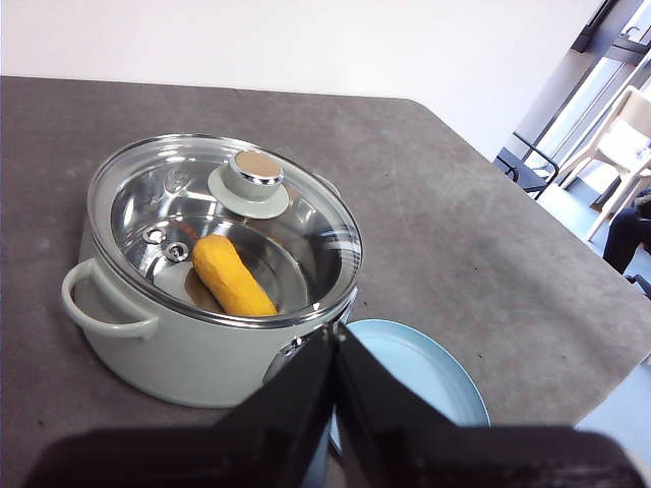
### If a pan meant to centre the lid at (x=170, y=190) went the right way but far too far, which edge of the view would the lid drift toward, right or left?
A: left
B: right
B: right

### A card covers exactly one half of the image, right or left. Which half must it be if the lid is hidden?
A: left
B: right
A: left

